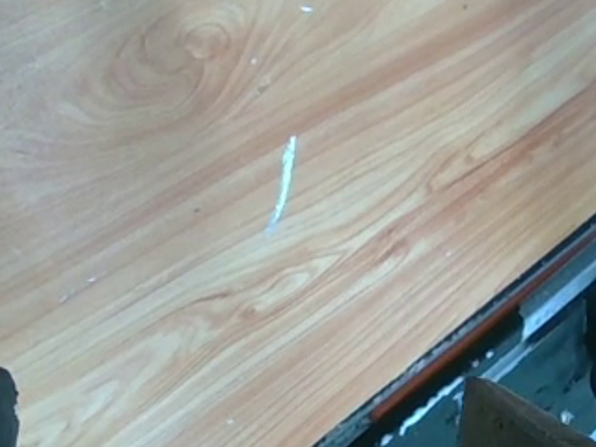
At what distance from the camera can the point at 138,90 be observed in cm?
22.7

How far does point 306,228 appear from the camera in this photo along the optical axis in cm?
28.4

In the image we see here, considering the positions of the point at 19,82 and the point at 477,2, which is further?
the point at 477,2

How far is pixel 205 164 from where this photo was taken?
0.249 m

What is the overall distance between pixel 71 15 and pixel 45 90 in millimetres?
20

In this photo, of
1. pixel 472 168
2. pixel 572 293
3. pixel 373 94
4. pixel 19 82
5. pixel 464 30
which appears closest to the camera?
pixel 19 82

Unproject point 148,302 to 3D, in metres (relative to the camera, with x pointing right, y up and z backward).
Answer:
(-0.047, -0.025, -0.248)

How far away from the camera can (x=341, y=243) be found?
0.978 feet

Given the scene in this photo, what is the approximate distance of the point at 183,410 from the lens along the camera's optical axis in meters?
0.269

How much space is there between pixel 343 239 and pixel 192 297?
0.218 feet

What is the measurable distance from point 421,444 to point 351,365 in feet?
0.252

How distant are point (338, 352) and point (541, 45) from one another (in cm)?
15.2

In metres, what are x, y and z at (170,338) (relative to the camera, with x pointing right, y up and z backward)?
(-0.042, -0.037, -0.257)

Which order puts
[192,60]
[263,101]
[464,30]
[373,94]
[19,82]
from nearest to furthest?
[19,82] → [192,60] → [263,101] → [373,94] → [464,30]

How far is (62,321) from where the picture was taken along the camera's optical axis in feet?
0.752

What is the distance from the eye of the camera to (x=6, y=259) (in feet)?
0.699

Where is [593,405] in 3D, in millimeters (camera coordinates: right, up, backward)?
(171, -106, -473)

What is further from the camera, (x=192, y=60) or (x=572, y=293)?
(x=572, y=293)

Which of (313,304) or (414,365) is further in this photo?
(414,365)

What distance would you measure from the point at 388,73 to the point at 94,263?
0.412ft

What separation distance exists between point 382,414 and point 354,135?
129 millimetres

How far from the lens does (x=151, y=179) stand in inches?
9.34

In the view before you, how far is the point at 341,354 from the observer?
315 millimetres
